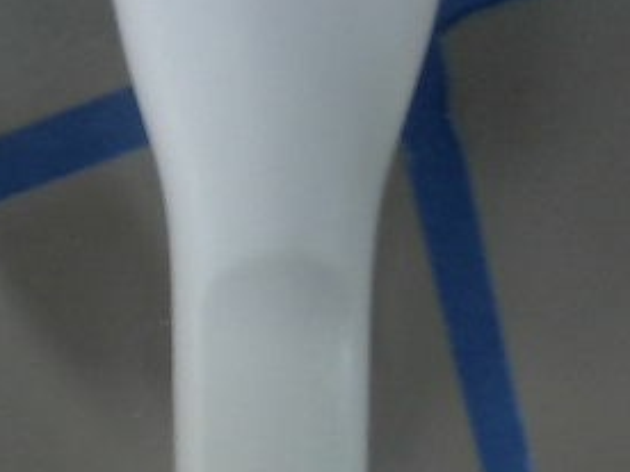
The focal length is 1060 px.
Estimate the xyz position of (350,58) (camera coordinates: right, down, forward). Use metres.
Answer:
(0.003, -0.018, 0.113)

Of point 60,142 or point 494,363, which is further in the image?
point 494,363

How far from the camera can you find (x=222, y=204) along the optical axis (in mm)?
116

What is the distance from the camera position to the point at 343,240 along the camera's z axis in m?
0.118

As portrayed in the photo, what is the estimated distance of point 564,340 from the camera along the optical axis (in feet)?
0.694

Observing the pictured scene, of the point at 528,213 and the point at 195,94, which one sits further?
the point at 528,213

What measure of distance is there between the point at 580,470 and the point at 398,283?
0.213 ft

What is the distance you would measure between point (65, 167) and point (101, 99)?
0.042 ft

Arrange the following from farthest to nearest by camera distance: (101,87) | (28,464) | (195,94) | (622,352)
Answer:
(622,352), (28,464), (101,87), (195,94)

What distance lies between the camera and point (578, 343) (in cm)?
21.3

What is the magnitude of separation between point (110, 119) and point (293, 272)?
0.212 feet

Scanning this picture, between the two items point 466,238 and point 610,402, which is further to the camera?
point 610,402

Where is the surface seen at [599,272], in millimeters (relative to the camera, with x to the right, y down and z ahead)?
(53, 7, 207)

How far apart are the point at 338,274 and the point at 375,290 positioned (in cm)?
7.7

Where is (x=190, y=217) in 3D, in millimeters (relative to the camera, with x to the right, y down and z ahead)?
(-14, -2, 118)

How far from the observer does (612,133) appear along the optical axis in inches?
7.69

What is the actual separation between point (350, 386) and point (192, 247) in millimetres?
24

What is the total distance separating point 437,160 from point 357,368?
72 mm

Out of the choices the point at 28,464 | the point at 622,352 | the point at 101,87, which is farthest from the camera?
the point at 622,352

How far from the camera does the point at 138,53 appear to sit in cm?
11.6

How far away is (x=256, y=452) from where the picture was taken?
0.121 m

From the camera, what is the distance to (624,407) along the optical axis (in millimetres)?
222

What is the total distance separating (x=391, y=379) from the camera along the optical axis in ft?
0.671
